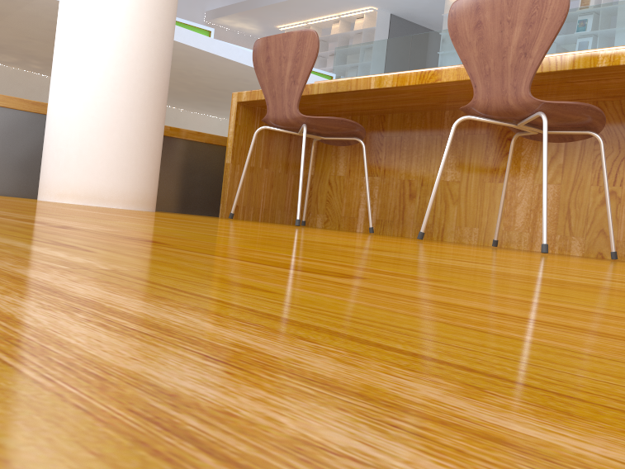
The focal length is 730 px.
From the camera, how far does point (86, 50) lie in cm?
264

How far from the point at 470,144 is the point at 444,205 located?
0.27m

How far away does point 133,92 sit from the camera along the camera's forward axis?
2.68 metres

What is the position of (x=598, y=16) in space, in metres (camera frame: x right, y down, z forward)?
(3.59, -2.74, 8.93)

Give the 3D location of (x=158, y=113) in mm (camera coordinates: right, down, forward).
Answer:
(-580, -458, 2793)

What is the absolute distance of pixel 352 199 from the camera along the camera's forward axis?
3.48m

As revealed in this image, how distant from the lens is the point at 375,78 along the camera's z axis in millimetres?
2765

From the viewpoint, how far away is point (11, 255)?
0.24 meters

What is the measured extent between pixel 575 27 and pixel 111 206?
8.11 meters

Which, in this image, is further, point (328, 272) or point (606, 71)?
point (606, 71)

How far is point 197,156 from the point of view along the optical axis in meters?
3.65

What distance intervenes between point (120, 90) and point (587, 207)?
5.64 feet

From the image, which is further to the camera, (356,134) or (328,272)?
(356,134)

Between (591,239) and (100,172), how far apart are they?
1.75 m

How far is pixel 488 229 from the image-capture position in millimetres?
2864

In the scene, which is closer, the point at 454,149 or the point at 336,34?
the point at 454,149

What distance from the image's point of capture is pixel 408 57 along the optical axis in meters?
11.4

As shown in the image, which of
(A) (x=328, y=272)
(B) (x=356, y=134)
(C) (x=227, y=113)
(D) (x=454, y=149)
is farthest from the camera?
(C) (x=227, y=113)

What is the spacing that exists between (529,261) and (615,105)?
182cm

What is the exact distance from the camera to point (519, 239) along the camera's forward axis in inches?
108

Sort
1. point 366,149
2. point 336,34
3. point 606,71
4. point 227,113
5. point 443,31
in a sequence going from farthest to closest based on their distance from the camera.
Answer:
point 227,113
point 336,34
point 443,31
point 366,149
point 606,71

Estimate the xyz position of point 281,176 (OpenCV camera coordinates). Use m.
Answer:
(-0.15, -0.29, 3.68)

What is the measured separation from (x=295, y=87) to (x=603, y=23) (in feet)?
24.8
